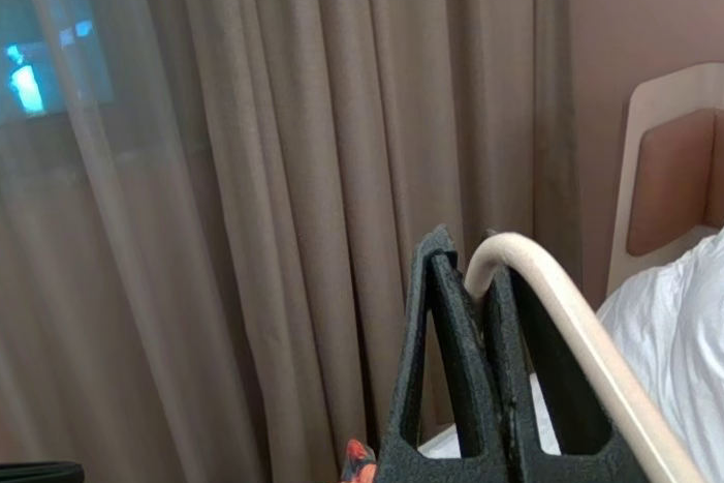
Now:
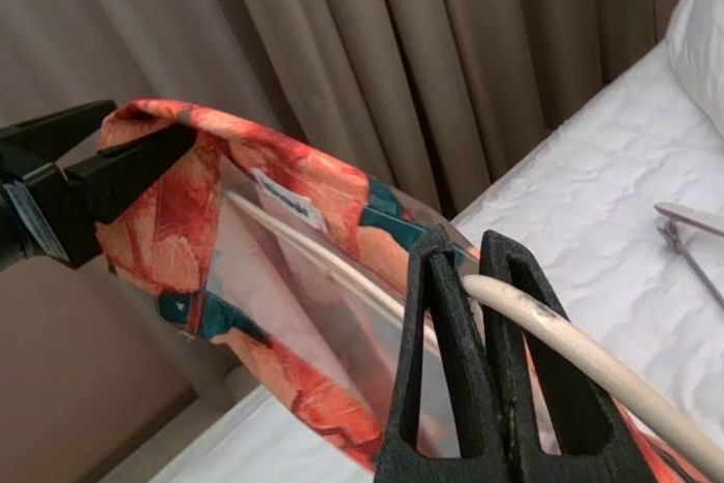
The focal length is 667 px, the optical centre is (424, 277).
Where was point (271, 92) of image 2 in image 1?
[234, 324]
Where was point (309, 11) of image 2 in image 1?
[284, 268]
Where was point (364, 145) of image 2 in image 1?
[307, 386]
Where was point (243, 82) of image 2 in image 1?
[211, 312]
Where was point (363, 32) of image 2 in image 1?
[327, 290]
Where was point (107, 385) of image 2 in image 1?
out of view
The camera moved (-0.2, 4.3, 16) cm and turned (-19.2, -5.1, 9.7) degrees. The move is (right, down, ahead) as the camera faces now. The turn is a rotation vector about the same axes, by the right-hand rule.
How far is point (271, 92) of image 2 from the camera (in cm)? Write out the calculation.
Same point in image 1: (234, 324)
Lens distortion: small
With the camera's turn undone = (234, 324) rotated by (19.2, 5.1, -9.7) degrees = (285, 126)
Disparity in y = 126 − 92 = 34 px
Pixels from centre = 126 − 277 = -151 px
Depth = (focal length × move down − pixels from centre × move ahead) / disparity = (667 × 4.3 − (-151) × 16) / 34 = (2868.1 − (-2416)) / 34 = 5284.1 / 34 = 155.4 cm
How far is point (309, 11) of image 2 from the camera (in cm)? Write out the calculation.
Same point in image 1: (284, 268)
Lens distortion: small
With the camera's turn undone = (284, 268) rotated by (19.2, 5.1, -9.7) degrees = (320, 58)
Disparity in y = 58 − 11 = 47 px
Pixels from centre = 58 − 277 = -219 px
Depth = (focal length × move down − pixels from centre × move ahead) / disparity = (667 × 4.3 − (-219) × 16) / 47 = (2868.1 − (-3504)) / 47 = 6372.1 / 47 = 135.6 cm
